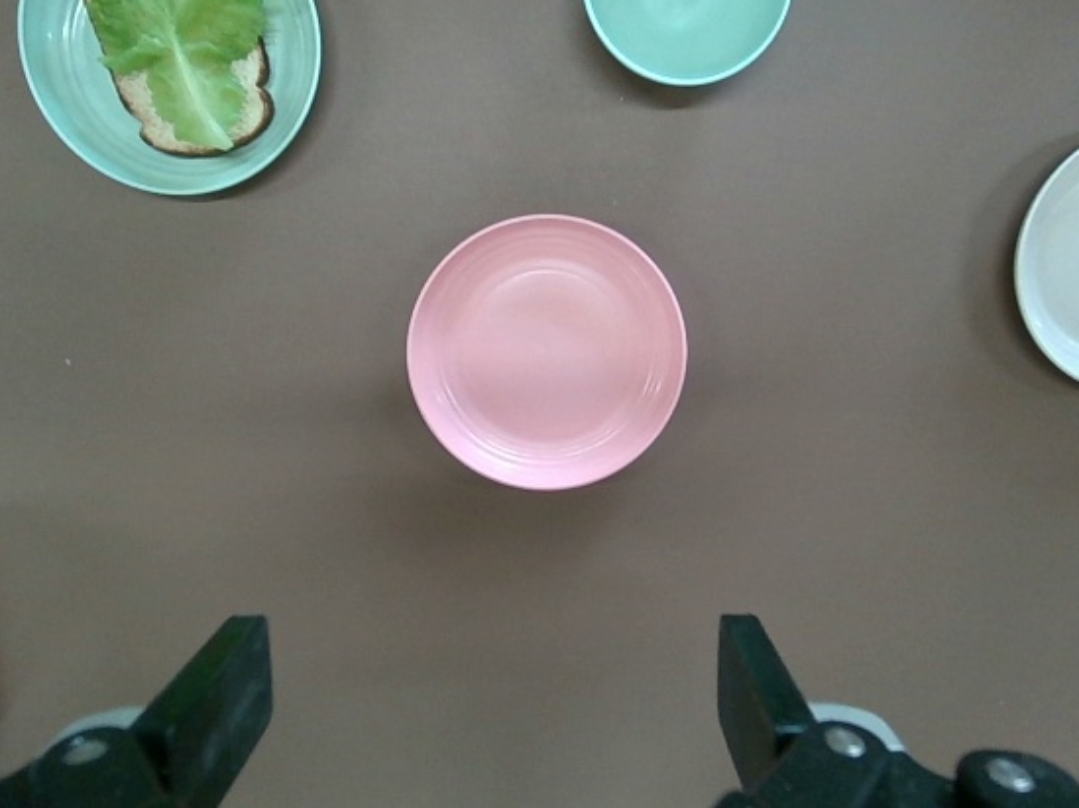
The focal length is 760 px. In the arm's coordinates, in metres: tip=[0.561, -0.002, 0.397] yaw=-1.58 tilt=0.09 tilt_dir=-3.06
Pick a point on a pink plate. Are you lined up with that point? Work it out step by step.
Pink plate: pixel (547, 350)
Where the gripper would land: (526, 332)
Gap right in the picture ≈ 0.016 m
Gap up in the picture ≈ -0.014 m
Picture right, in the arm's axes = (cos(yaw), sin(yaw)) = (cos(-1.58), sin(-1.58)) = (-0.009, -1.000)
Picture up, in the arm's axes = (-sin(yaw), cos(yaw)) = (1.000, -0.009)
Move = gap right × picture right + gap up × picture up = 0.016 × (-0.009, -1.000) + (-0.014) × (1.000, -0.009) = (-0.014, -0.016) m
New position = tip + move = (0.561, -0.002) + (-0.014, -0.016) = (0.547, -0.018) m
Distance to move = √((-0.014)² + (-0.016)²) = 0.021 m
Lined up (within 0.02 m)? 0.021 ≥ 0.02, so no
